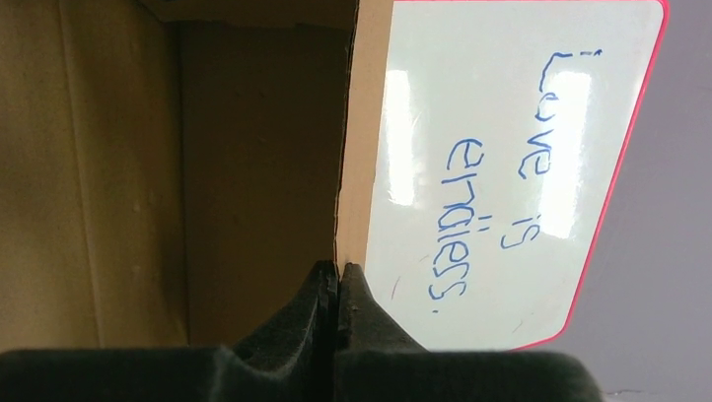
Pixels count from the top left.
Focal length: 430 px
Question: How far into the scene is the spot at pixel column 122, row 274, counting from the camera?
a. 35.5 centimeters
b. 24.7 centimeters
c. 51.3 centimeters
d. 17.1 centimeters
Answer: d

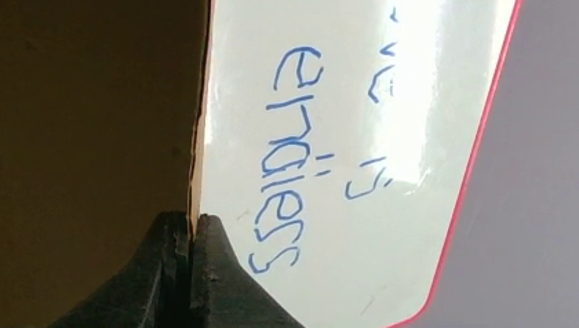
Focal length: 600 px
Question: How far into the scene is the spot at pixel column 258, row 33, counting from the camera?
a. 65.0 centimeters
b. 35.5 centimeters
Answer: b

